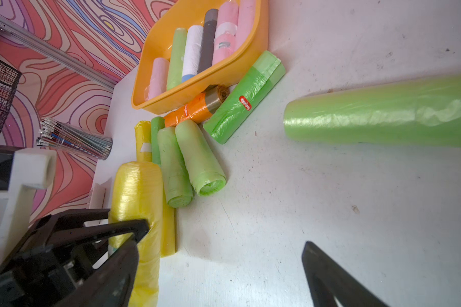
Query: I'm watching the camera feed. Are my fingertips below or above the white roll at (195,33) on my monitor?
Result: below
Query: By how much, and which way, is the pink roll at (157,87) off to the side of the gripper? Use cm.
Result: 16.3 centimetres left
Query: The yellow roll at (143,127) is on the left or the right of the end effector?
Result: left
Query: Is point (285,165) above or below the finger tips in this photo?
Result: above
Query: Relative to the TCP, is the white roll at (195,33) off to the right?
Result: no
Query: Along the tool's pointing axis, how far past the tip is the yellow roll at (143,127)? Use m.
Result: 0.353 metres
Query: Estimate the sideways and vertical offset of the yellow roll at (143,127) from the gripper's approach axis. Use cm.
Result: 19.5 centimetres left, then 5.1 centimetres down
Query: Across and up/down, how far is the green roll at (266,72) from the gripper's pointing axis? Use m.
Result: 0.065 metres right, then 0.075 metres up
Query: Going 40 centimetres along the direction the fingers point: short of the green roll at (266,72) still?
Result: no
